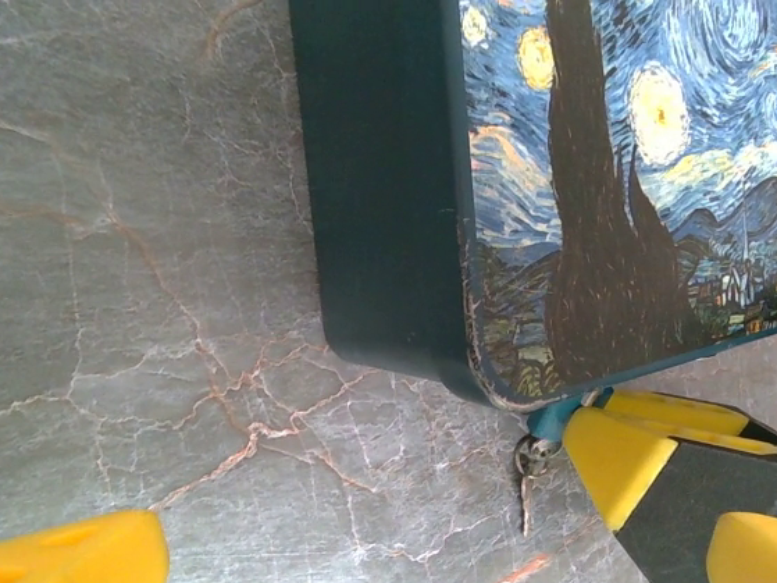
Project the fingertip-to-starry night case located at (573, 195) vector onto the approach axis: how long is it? 1.8 inches
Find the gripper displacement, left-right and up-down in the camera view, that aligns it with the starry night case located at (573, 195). 1.1 inches right and 1.9 inches up
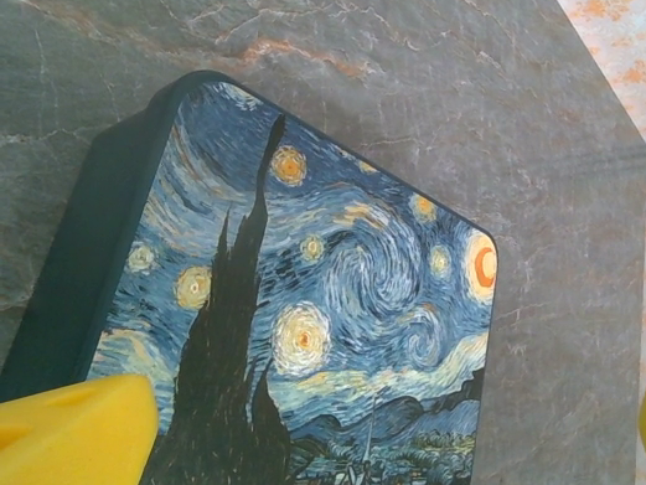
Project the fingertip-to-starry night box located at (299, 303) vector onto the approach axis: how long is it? 2.3 inches
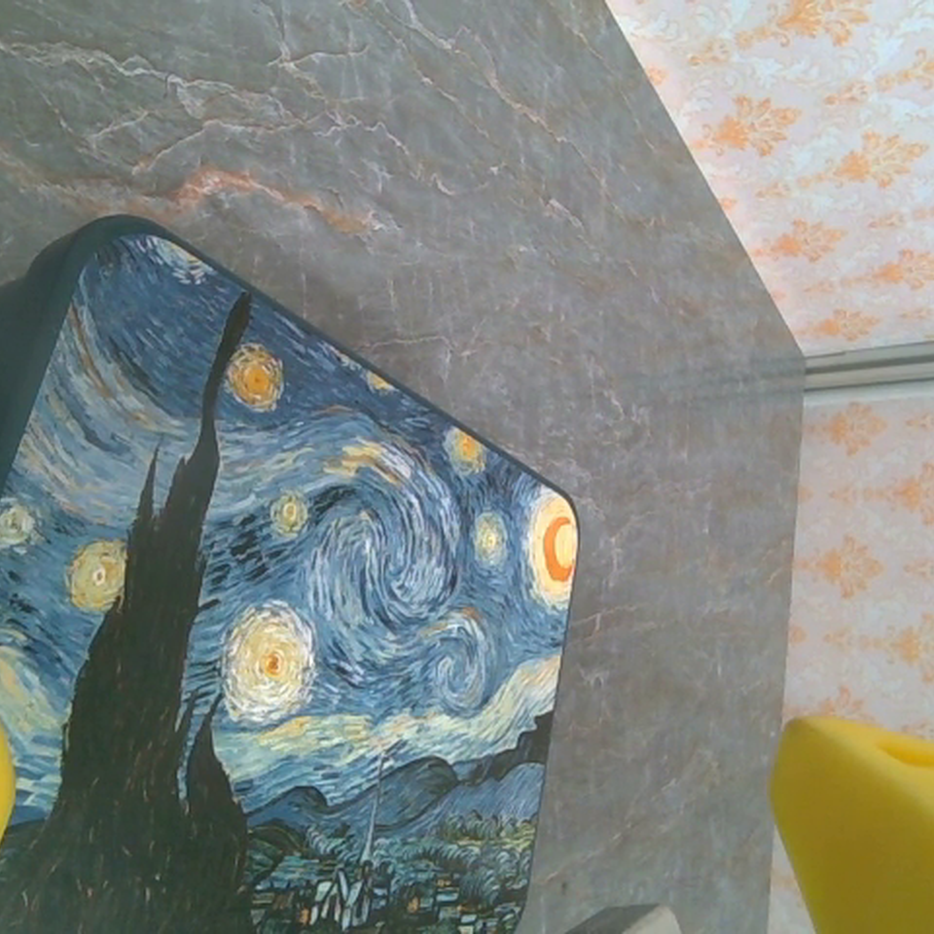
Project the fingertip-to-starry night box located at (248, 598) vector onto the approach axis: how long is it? 1.9 inches
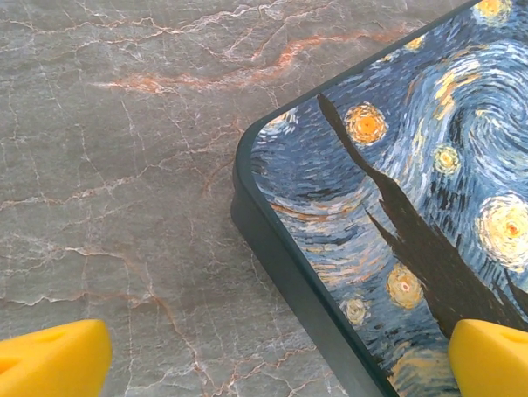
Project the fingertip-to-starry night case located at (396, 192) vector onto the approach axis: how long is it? 0.8 inches
